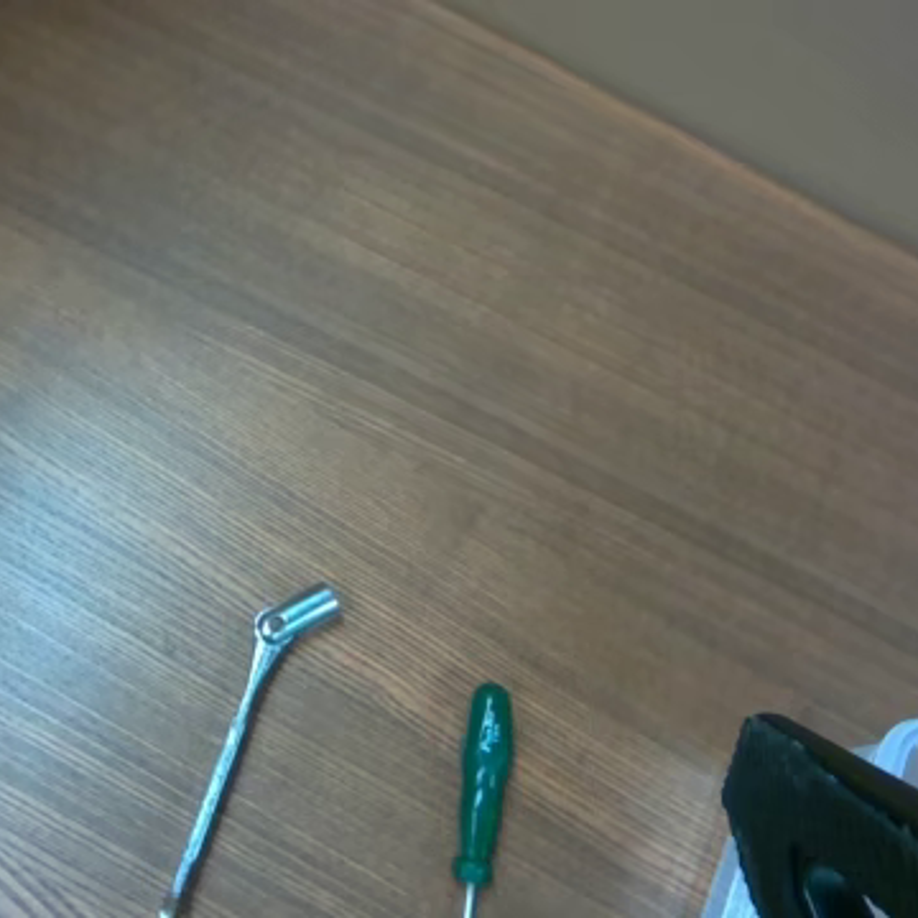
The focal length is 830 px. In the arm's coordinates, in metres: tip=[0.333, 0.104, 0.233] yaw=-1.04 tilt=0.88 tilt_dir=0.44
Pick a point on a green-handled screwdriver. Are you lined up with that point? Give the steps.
Green-handled screwdriver: pixel (488, 740)
Where the gripper would land if lowered straight down: (269, 804)
Gap right in the picture: about 0.086 m
Gap up in the picture: about 0.025 m
Picture right, in the arm's axes = (cos(yaw), sin(yaw)) = (cos(-1.04), sin(-1.04)) = (0.506, -0.862)
Picture up, in the arm's axes = (-sin(yaw), cos(yaw)) = (0.862, 0.506)
Move = gap right * picture right + gap up * picture up = 0.086 * (0.506, -0.862) + 0.025 * (0.862, 0.506) = (0.065, -0.061) m
Target = tip + move = (0.333, 0.104) + (0.065, -0.061) = (0.398, 0.043) m
Length of the move = sqrt(0.065^2 + (-0.061)^2) = 0.089 m
Lined up (within 0.02 m)? 0.089 >= 0.02, so no
